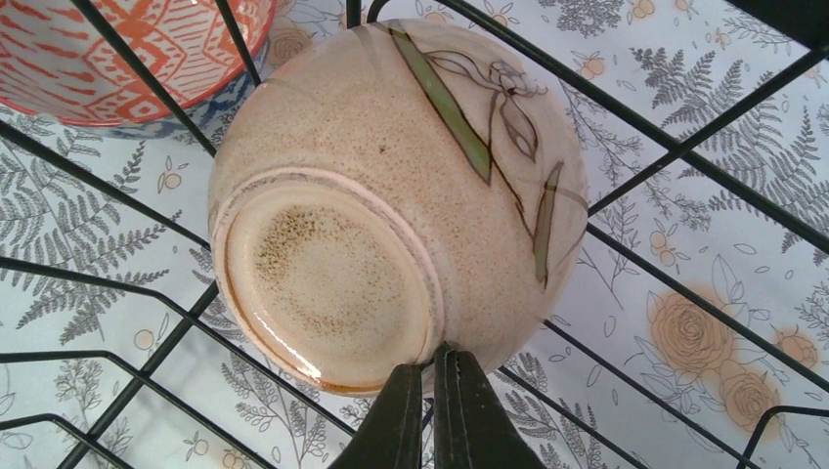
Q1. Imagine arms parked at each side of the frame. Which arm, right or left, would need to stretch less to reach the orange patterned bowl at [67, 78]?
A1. left

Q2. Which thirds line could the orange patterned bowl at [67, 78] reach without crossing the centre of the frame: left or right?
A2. left

